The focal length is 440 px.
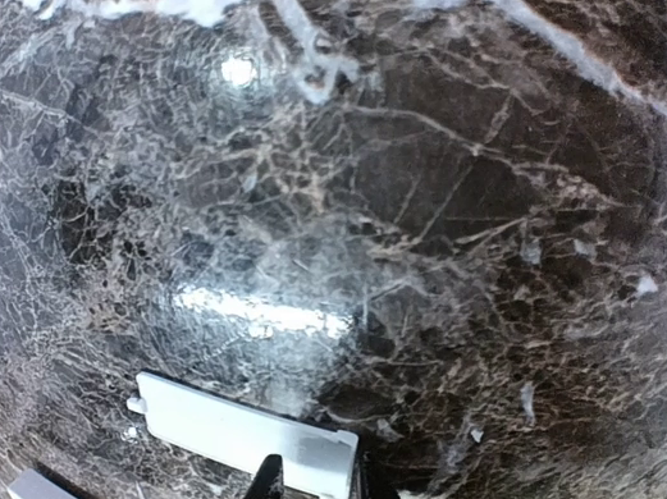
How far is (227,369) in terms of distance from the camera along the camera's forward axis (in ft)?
0.319

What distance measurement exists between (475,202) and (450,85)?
19 mm

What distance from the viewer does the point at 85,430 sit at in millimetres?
134

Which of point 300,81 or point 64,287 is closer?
point 300,81

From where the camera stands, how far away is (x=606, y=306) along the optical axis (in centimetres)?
6.6

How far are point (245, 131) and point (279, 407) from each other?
61mm

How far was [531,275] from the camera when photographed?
6.9 centimetres

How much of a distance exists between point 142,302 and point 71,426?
8.6cm

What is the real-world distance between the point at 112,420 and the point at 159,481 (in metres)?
0.028

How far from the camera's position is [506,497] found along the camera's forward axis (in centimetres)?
8.6

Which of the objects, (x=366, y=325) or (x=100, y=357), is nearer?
(x=366, y=325)

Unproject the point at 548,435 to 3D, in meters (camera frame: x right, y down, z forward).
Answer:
(0.045, 0.038, 0.078)

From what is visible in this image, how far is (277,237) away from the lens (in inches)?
3.20

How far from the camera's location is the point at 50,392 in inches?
5.27

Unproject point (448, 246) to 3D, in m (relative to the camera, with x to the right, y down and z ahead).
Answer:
(0.019, -0.001, 0.072)

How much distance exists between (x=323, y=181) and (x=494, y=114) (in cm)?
3.1

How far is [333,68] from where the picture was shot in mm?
68

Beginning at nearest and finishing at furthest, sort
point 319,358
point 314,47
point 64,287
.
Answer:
point 314,47 → point 319,358 → point 64,287

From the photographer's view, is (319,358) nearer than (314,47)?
No

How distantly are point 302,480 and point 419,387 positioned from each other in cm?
4.3

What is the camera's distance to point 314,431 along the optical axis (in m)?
0.094

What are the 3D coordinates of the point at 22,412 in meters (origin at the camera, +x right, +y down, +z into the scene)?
(-0.139, 0.073, 0.153)

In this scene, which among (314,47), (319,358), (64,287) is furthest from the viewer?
(64,287)
